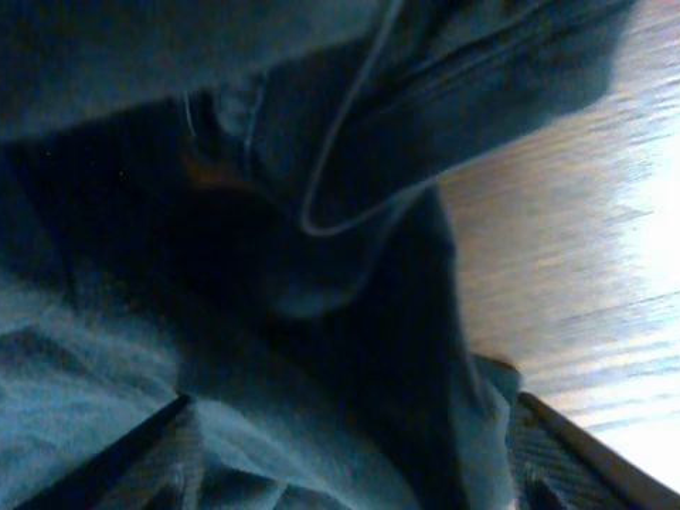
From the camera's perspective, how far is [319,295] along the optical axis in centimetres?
11.7

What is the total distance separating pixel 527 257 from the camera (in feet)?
0.423

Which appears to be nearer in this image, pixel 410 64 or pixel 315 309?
pixel 410 64

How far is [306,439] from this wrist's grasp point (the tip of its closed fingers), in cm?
1.2

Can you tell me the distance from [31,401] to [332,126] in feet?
0.335

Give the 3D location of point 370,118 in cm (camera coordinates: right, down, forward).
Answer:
(0.7, -3.0, 10.0)

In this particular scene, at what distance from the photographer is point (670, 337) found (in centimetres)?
13.6

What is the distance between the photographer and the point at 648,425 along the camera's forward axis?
152 mm

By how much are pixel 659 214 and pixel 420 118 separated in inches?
2.90

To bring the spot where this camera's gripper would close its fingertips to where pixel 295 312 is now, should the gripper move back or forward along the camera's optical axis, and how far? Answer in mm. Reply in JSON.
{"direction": "forward", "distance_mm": 22}

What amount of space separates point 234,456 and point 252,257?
0.248 feet

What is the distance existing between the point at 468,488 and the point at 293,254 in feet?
0.221

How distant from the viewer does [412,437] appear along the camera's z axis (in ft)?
0.347

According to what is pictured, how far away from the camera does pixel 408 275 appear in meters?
0.117

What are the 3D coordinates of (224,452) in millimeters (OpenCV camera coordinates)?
(-37, 63, 148)

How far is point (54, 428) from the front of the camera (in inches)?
5.26

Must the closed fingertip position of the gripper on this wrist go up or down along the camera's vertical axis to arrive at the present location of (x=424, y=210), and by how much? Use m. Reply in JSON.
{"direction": "up", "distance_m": 0.045}

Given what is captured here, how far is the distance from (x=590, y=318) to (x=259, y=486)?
0.122 m

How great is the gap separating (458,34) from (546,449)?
3.14 inches

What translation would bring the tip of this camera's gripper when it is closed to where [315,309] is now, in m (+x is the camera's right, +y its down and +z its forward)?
(-0.009, -0.020, 0.023)

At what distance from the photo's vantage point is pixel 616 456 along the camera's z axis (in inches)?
2.51

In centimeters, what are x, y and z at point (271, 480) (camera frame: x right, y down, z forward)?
(-2.3, 7.8, 15.8)

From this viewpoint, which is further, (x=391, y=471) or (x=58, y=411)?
(x=58, y=411)

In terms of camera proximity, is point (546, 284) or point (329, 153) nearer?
point (329, 153)

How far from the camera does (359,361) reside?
116 mm
